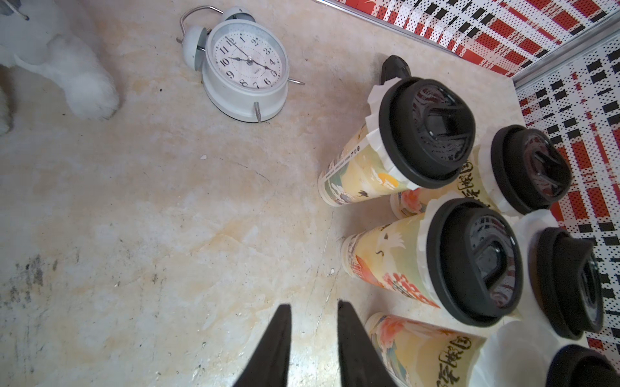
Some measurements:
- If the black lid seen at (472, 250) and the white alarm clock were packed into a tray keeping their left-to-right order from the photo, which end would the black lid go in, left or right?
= right
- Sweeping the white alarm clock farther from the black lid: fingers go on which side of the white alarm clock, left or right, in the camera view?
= right
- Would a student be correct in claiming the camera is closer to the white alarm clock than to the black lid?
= no
